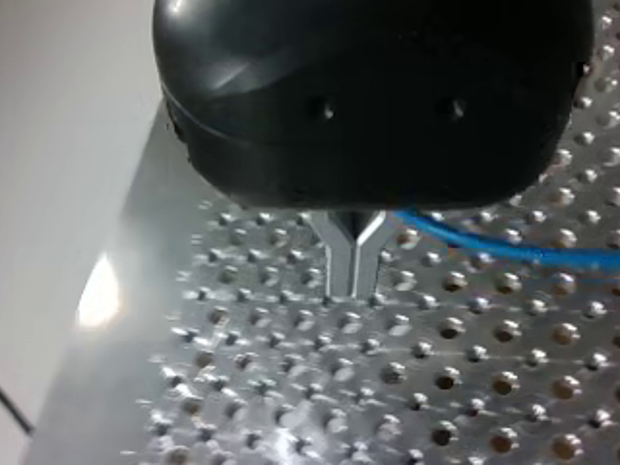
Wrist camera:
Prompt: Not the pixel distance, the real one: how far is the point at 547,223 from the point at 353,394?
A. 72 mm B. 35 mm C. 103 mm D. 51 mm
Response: C.

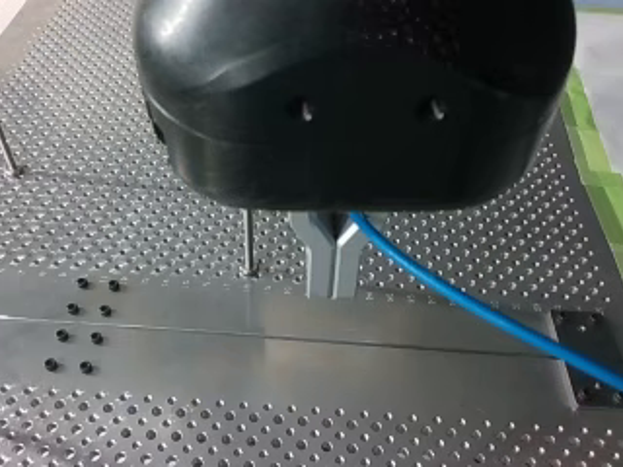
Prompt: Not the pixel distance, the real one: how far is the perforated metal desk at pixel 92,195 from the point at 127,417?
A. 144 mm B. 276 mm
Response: B.

